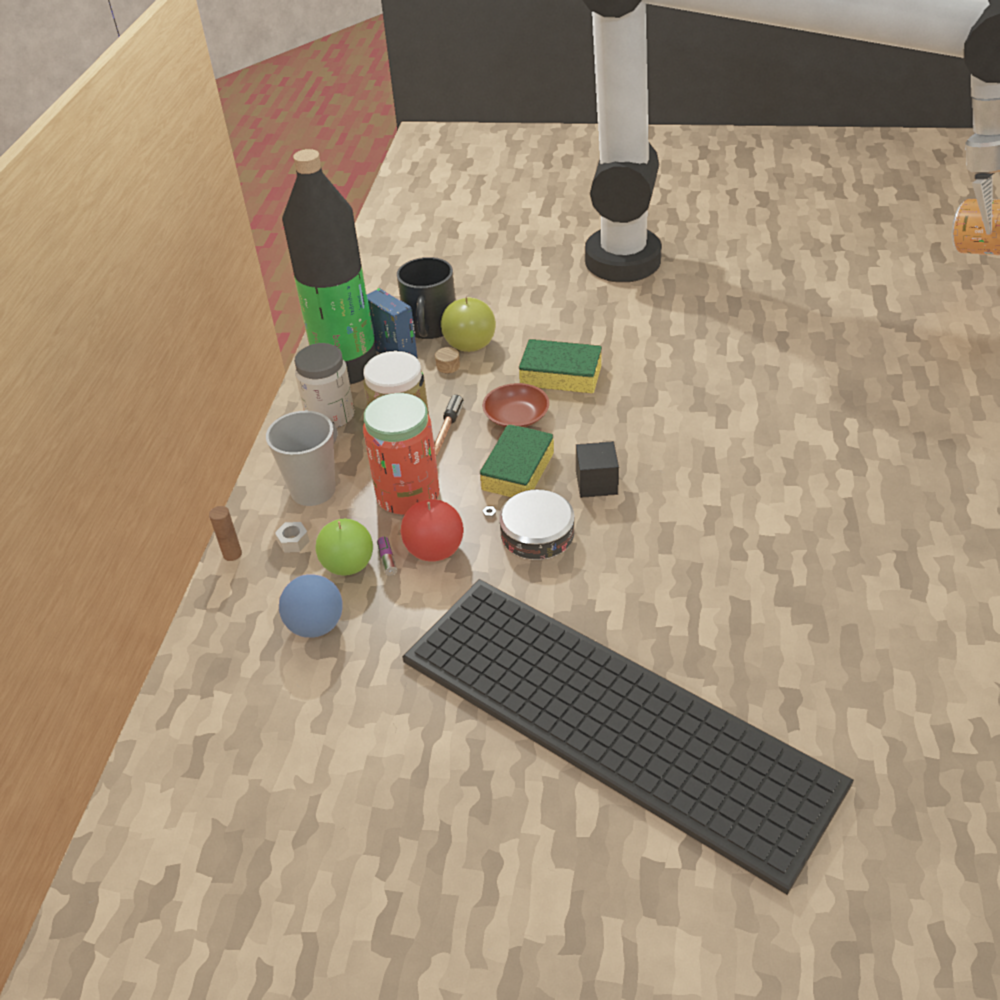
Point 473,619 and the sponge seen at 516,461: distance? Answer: 0.24 metres
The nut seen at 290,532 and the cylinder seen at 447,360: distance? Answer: 0.35 metres
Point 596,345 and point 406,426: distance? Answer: 0.36 metres
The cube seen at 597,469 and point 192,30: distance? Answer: 1.26 metres
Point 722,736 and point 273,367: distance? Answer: 1.70 metres
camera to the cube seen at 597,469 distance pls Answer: 1.26 metres
